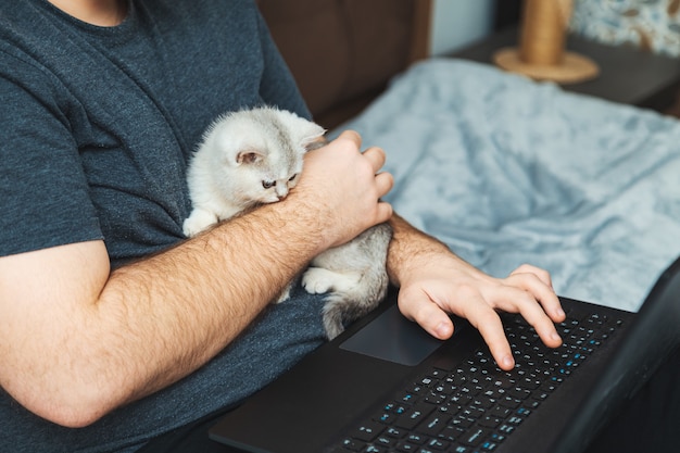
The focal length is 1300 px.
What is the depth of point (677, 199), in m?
1.403
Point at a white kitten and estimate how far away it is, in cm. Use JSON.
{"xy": [268, 177], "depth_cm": 105.7}
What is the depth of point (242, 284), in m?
0.948
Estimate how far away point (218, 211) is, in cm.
107.0
